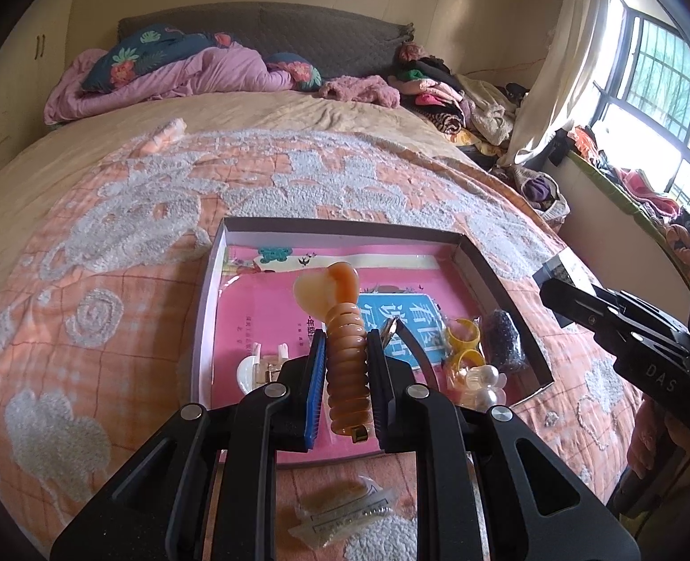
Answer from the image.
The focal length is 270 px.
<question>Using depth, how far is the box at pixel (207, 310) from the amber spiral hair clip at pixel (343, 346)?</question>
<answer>~13.9 centimeters</answer>
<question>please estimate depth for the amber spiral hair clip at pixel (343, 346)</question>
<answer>~11.1 centimeters</answer>
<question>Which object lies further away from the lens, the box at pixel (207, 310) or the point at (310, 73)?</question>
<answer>The point at (310, 73)</answer>
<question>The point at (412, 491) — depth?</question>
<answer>~15.2 centimeters</answer>
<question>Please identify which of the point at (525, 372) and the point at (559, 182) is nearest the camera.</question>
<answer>The point at (525, 372)</answer>
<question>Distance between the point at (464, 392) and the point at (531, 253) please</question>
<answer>~37.8 centimeters</answer>
